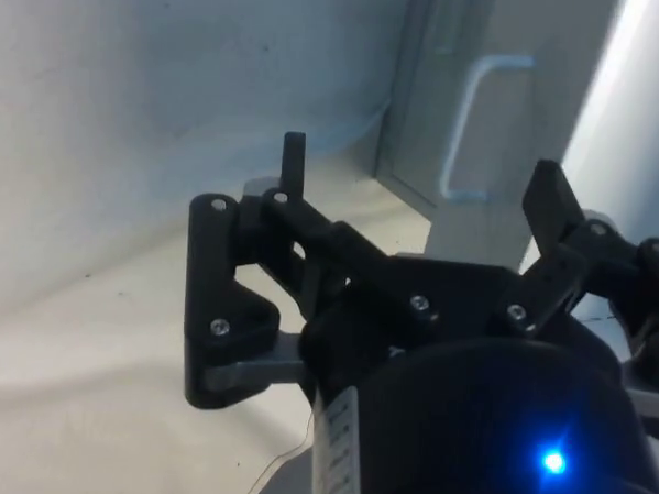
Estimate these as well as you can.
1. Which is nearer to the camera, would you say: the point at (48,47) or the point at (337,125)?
point at (48,47)
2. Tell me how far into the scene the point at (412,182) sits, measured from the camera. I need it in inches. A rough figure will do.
23
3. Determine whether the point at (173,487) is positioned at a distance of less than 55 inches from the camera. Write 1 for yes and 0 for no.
1
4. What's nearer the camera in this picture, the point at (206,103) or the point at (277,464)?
point at (206,103)
